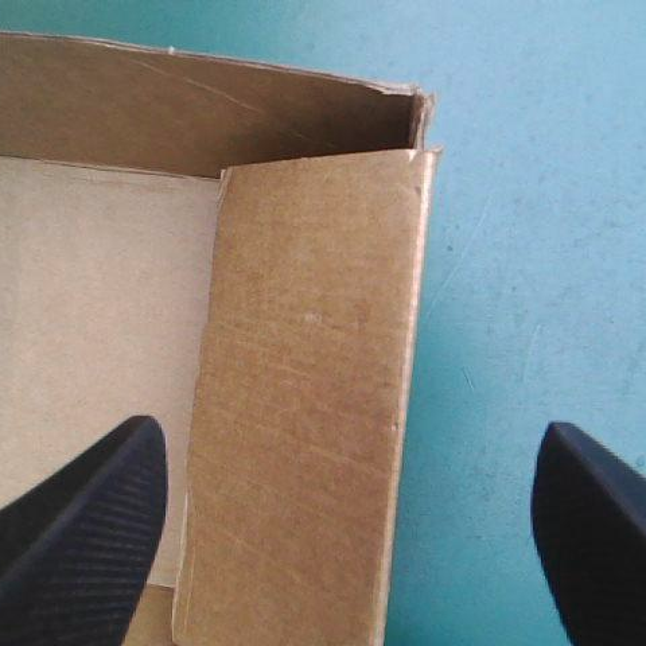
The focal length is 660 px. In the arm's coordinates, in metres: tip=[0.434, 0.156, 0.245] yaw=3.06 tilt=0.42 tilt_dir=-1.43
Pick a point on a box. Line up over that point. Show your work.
Box: pixel (175, 236)
Spot straight below the gripper: (382, 386)
Gap right in the image ≈ -0.089 m
Gap up in the image ≈ 0.062 m
Image right, in the arm's axes = (cos(yaw), sin(yaw)) = (cos(3.06), sin(3.06)) = (-0.997, 0.082)
Image up, in the arm's axes = (-sin(yaw), cos(yaw)) = (-0.082, -0.997)
Move = gap right × image right + gap up × image up = -0.089 × (-0.997, 0.082) + 0.062 × (-0.082, -0.997) = (0.084, -0.069) m
Goal = tip + move = (0.434, 0.156) + (0.084, -0.069) = (0.518, 0.087) m
Length of the move = √(0.084² + (-0.069)²) = 0.109 m
Already lined up (within 0.02 m)? 0.109 ≥ 0.02, so no
